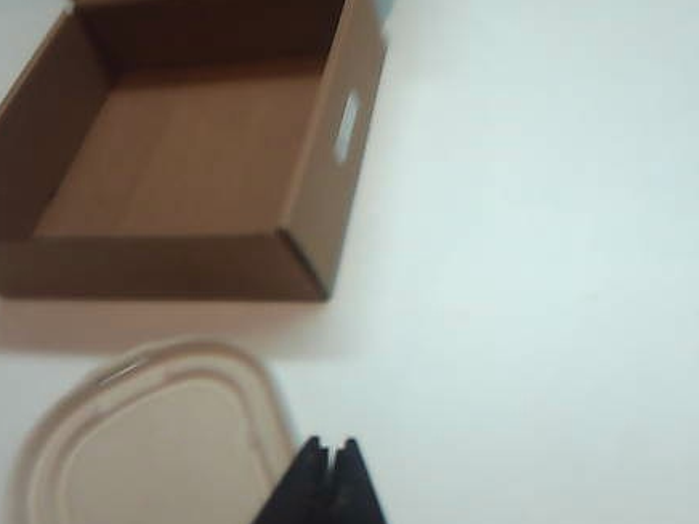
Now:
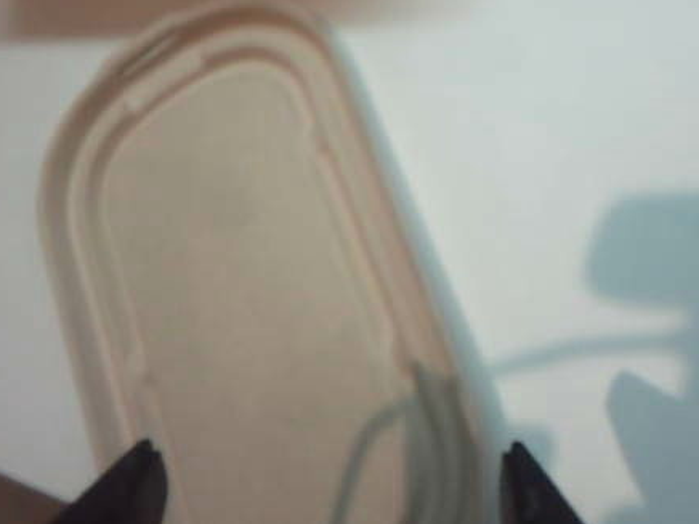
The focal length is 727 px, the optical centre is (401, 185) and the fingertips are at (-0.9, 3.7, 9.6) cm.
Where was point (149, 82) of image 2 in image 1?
[119, 390]
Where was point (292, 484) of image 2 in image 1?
out of view
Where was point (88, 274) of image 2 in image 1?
out of view
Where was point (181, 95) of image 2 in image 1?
[144, 400]
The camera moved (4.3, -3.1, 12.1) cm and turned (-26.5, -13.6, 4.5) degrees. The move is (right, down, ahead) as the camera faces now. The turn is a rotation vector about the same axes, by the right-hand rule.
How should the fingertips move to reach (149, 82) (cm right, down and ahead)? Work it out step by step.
Same point in image 1: (119, 390)
Lens distortion: small
With the camera's turn undone = (119, 390) rotated by (26.5, 13.6, -4.5) degrees = (313, 57)
Disparity in x = 313 − 149 = 164 px
Pixels from centre = 313 − 401 = -88 px
Depth = (focal length × move right − pixels from centre × move ahead) ÷ disparity = (727 × 4.3 − (-88) × 12.1) ÷ 164 = (3126.1 − (-1064.8)) ÷ 164 = 4190.9 ÷ 164 = 25.6 cm
Right of the camera = (x − centre x) × depth ÷ focal length = (149 − 401) × 25.6 ÷ 727 = -8.9 cm
Down from the camera = (y − centre y) × depth ÷ focal length = (82 − 185) × 25.6 ÷ 727 = -3.6 cm
Offset = (right, down, depth) − fingertips = (-8.9, -3.6, 25.6) − (-0.9, 3.7, 9.6) = (-8.0, -7.3, 16.0) cm
Is that point where the fingertips would close? no
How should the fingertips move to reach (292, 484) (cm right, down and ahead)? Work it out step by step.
Same point in image 1: out of view, so can't triangulate
Depth ≈ 19.7 cm
Right of the camera = (x − centre x) × depth ÷ focal length = (292 − 401) × 19.7 ÷ 727 = -3.0 cm
Down from the camera = (y − centre y) × depth ÷ focal length = (484 − 185) × 19.7 ÷ 727 = 8.1 cm
Offset = (right, down, depth) − fingertips = (-3.0, 8.1, 19.7) − (-0.9, 3.7, 9.6) = (-2.1, 4.4, 10.1) cm
Is that point where the fingertips would close? no
